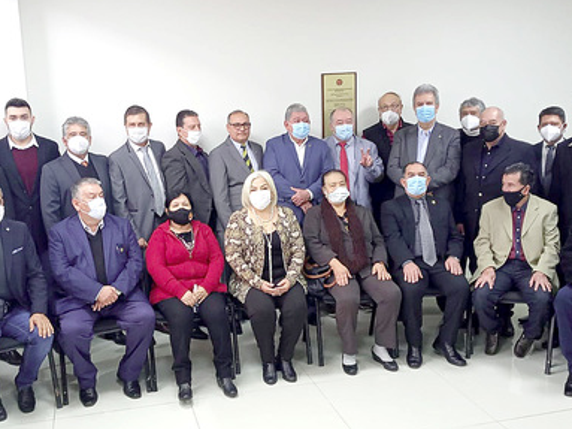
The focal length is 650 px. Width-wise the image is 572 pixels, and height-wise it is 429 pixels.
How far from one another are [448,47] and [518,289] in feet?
8.57

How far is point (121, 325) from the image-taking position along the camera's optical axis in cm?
391

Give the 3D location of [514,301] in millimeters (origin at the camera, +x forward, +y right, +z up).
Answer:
(4343, 1503, -573)

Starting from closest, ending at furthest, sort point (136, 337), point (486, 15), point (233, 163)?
point (136, 337)
point (233, 163)
point (486, 15)

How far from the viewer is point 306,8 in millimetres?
5648

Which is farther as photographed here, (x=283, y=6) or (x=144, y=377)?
(x=283, y=6)

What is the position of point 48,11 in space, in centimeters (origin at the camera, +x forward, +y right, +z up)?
(506, -187, 160)

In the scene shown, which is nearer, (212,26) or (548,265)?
(548,265)

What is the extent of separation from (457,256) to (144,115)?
8.13ft

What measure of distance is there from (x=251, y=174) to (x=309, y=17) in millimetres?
1932

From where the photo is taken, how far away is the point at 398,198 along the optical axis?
185 inches

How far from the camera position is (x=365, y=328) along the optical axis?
5.17 m

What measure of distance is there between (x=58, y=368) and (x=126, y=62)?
248 cm

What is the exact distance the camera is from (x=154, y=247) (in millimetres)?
4157

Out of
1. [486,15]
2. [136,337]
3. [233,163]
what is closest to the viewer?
[136,337]

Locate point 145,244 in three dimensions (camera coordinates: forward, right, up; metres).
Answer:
(4.56, -1.00, -0.21)

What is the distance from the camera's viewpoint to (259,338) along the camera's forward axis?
13.6 ft

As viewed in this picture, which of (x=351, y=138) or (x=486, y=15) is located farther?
(x=486, y=15)

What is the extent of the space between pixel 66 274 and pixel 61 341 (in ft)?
1.35

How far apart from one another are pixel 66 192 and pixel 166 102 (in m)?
1.36

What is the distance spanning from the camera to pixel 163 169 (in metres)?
4.77

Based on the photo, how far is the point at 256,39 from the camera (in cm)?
555

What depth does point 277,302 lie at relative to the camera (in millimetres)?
4257
